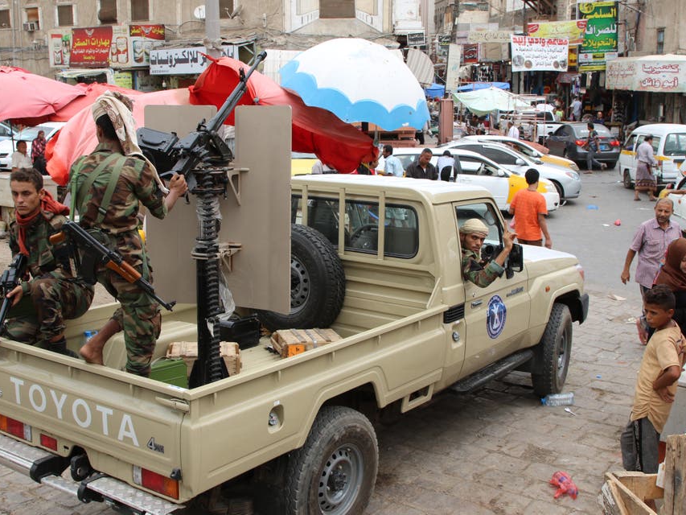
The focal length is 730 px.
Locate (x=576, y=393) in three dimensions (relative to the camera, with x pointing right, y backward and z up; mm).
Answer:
(2220, -6978, -1298)

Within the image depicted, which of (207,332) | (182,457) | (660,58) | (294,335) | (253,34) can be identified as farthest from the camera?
(660,58)

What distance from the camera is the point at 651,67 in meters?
28.3

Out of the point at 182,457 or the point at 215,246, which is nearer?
the point at 182,457

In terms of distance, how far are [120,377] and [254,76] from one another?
4.48 m

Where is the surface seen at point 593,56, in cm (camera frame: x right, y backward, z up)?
(1132, -3309, 906)

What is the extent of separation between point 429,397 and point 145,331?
81.4 inches

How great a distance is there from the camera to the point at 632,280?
11.6m

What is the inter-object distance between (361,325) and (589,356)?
368cm

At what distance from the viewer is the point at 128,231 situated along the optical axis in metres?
4.10

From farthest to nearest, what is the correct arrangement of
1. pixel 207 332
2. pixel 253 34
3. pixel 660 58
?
1. pixel 660 58
2. pixel 253 34
3. pixel 207 332

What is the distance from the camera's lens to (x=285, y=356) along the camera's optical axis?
4.79 metres

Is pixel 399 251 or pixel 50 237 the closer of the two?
pixel 50 237

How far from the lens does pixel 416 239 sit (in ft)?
17.5

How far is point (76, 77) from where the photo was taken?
28.2m

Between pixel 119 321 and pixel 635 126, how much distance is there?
105 ft

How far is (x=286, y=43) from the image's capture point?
23.6 metres

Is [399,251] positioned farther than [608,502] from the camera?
Yes

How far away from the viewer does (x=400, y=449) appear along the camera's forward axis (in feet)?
18.7

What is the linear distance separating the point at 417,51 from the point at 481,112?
22.2 feet

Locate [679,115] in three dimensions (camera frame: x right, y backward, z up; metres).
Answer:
(13.53, -29.58, 5.72)

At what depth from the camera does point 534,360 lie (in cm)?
662

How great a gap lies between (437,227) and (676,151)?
18172mm
